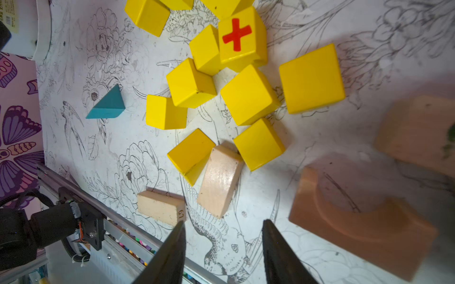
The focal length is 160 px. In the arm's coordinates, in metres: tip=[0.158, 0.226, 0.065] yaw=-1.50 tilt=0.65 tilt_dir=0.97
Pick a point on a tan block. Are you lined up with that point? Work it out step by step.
Tan block: pixel (220, 180)
Going straight down, the gripper lands at: (257, 194)
Gap right in the image ~ -0.030 m
Gap up in the image ~ 0.010 m
Image right, in the arm's axes = (cos(yaw), sin(yaw)) = (cos(-1.50), sin(-1.50)) = (0.071, -0.997)
Image up, in the arm's axes = (-sin(yaw), cos(yaw)) = (0.997, 0.071)
Move = gap right * image right + gap up * image up = -0.030 * (0.071, -0.997) + 0.010 * (0.997, 0.071) = (0.008, 0.031) m
New position = tip + move = (0.158, 0.226) + (0.008, 0.031) = (0.166, 0.257) m
Distance to move = sqrt(0.008**2 + 0.031**2) = 0.032 m
Lined up (within 0.02 m)? 0.032 >= 0.02, so no
